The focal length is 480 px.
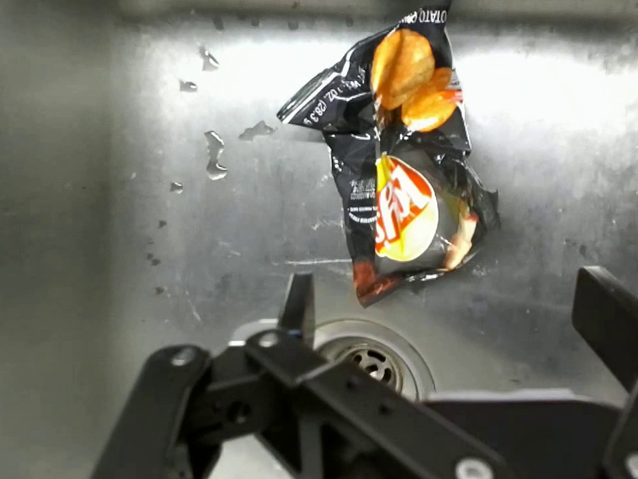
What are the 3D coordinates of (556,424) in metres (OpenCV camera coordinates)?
(0.042, 0.033, 0.084)

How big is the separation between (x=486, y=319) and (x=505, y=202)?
2.96 inches

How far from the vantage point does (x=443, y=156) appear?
27.5 centimetres

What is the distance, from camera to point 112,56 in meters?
0.33

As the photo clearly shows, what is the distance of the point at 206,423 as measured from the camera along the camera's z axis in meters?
0.11

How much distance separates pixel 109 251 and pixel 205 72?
0.467ft

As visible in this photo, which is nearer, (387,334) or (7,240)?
(7,240)

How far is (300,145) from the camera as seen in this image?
1.060ft

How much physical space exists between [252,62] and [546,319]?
0.25 m

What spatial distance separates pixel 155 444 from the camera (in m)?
0.08

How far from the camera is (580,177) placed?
0.27 metres

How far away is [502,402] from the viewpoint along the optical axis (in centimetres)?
9.1

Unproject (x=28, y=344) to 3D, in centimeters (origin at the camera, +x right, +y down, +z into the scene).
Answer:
(-17.1, 6.2, 30.0)

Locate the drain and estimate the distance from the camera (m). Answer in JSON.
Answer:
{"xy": [381, 362], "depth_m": 0.350}

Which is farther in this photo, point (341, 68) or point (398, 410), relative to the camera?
point (341, 68)

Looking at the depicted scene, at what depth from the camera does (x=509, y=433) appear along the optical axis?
0.08 m

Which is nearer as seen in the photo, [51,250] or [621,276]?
[621,276]

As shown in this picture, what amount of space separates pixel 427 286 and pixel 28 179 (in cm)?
24.4
